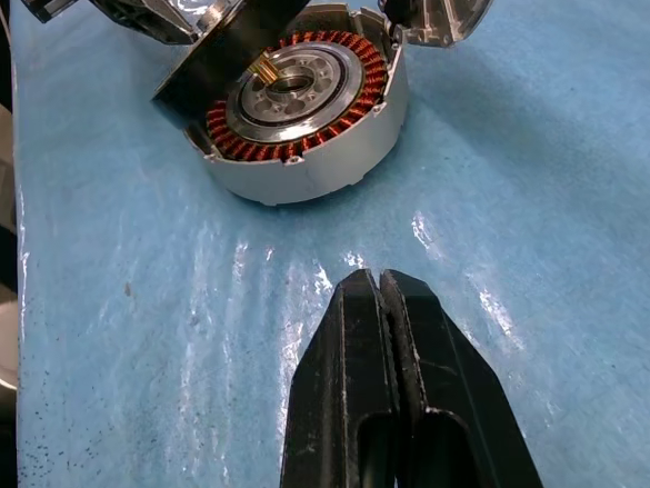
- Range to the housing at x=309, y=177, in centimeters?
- 15.9 cm
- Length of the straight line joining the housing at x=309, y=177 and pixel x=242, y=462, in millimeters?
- 97 mm
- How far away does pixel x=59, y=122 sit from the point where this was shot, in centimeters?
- 26.2 cm
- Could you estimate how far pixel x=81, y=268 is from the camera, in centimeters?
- 19.4 cm
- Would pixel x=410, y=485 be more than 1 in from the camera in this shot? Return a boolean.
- true
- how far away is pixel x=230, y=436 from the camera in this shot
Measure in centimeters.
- 14.0 cm
